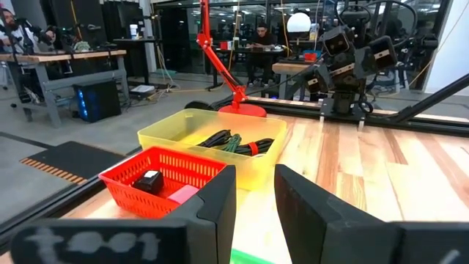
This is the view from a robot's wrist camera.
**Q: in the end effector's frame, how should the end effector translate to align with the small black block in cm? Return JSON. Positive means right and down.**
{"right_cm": -14.2, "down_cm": 13.2}

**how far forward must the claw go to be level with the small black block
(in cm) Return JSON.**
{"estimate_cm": 21.5}

